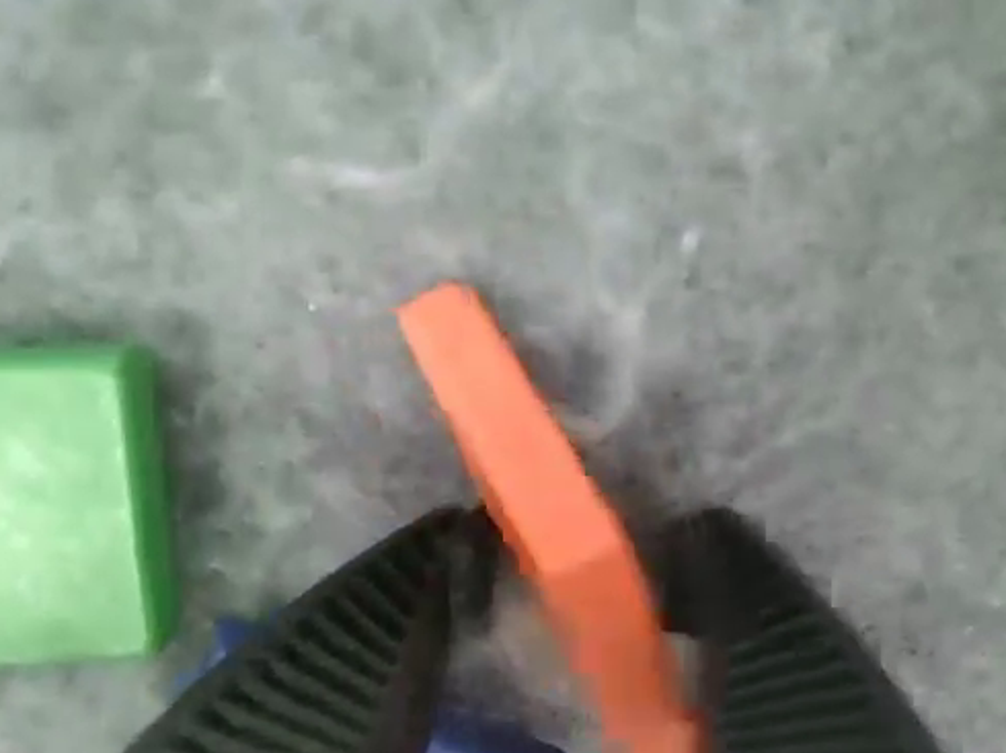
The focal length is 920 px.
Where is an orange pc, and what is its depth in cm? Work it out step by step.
Position in the image: (512, 423)
Edge pixels: (540, 589), (630, 544)
Apparent size = sqrt((630 - 540)^2 + (589 - 544)^2) = 101 px
Real size: about 1.2 cm
Depth = focal length * real size / apparent size = 920 * 1.2 / 101 = 10.9 cm
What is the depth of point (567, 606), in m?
0.109
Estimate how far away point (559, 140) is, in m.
0.107
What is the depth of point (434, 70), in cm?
10.3
